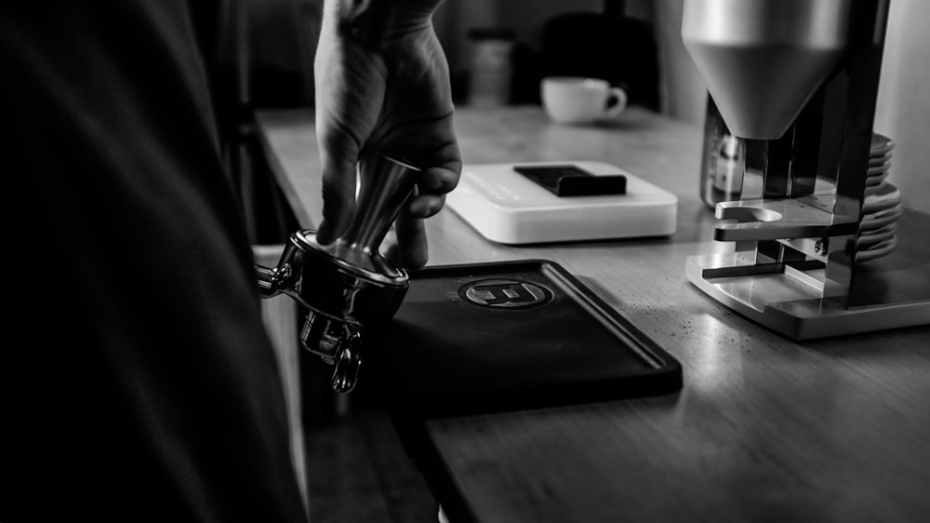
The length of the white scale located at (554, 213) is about 6.7 inches.
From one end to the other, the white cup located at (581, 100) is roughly 3.9 inches.
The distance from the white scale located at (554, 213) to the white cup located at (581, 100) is 25.3 inches.
